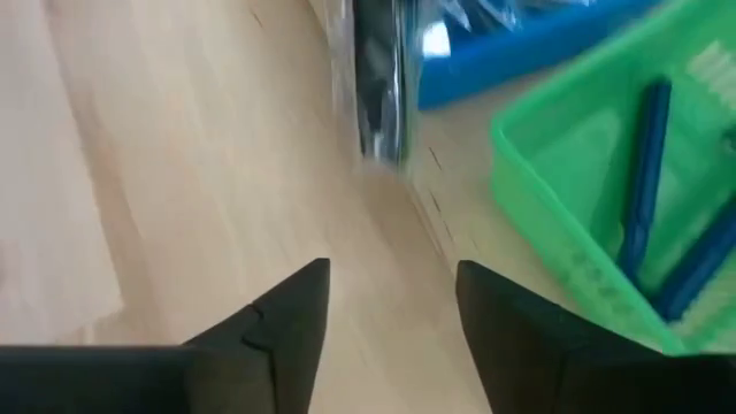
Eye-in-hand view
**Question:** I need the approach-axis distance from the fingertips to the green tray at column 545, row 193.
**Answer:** Roughly 18 mm.

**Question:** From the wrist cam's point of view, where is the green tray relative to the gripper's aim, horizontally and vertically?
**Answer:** Right: 47 mm, up: 18 mm.

